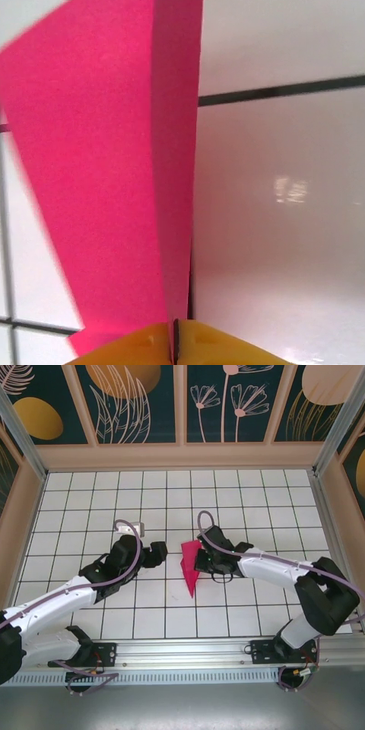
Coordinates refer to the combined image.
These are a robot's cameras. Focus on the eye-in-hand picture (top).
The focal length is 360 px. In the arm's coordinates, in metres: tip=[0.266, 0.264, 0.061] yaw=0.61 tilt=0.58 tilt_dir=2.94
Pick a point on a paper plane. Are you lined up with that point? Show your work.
Paper plane: at (106, 179)
Where the gripper would land: (228, 290)
Offset right in the image ≈ -0.033 m
Offset up in the image ≈ 0.044 m
Image right, in the arm's axes = (cos(yaw), sin(yaw)) = (cos(0.61), sin(0.61)) = (0.820, 0.573)
Image up, in the arm's axes = (-sin(yaw), cos(yaw)) = (-0.573, 0.820)
Move = offset right * image right + offset up * image up = -0.033 * (0.820, 0.573) + 0.044 * (-0.573, 0.820) = (-0.052, 0.017) m
Goal = tip + move = (0.266, 0.264) + (-0.052, 0.017) = (0.214, 0.281) m
Distance to move = sqrt((-0.052)^2 + 0.017^2) = 0.055 m
Lined up (within 0.02 m)? 0.055 >= 0.02, so no
